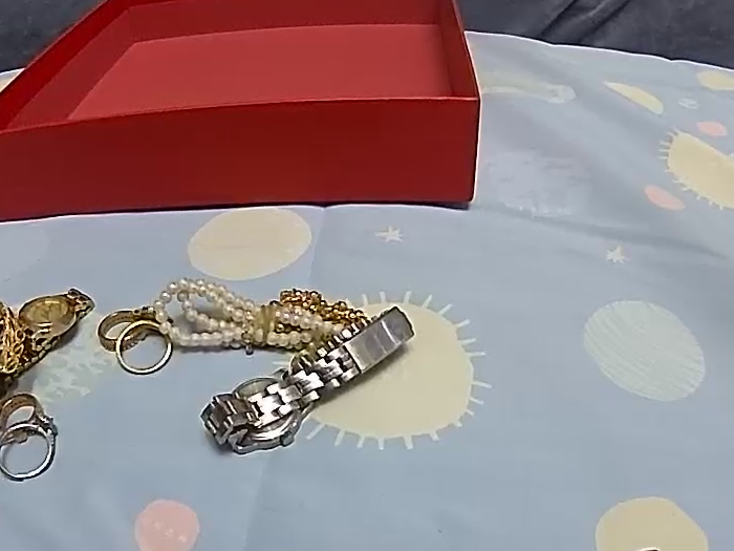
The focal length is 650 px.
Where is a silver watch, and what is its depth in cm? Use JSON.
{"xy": [262, 412], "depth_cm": 19.3}
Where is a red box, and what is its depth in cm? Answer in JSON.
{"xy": [303, 81], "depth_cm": 36.1}
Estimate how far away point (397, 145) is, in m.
0.248
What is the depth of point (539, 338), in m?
0.219
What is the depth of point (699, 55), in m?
0.742
